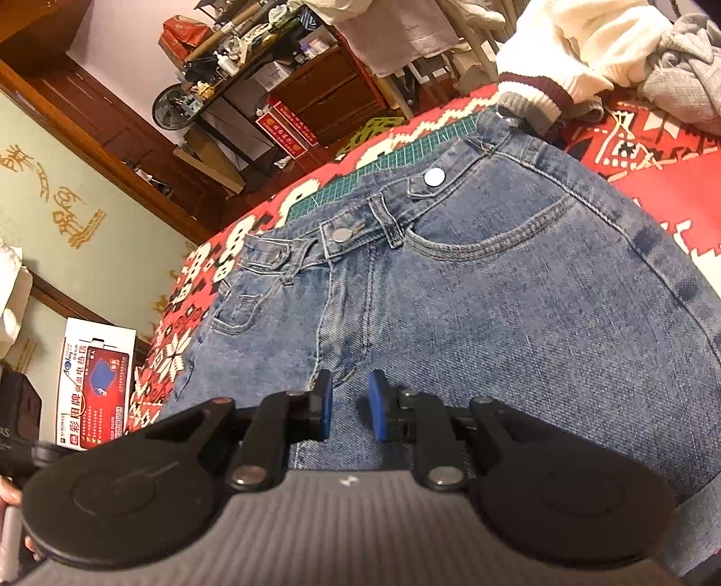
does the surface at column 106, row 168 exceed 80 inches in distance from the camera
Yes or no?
no
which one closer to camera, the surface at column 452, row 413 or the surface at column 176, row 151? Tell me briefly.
The nearer one is the surface at column 452, row 413.
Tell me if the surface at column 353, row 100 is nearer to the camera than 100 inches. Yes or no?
yes
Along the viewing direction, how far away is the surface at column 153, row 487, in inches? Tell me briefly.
I'd say 1.8 inches.
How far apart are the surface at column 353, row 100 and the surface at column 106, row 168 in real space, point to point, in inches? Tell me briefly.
About 54.5 inches.
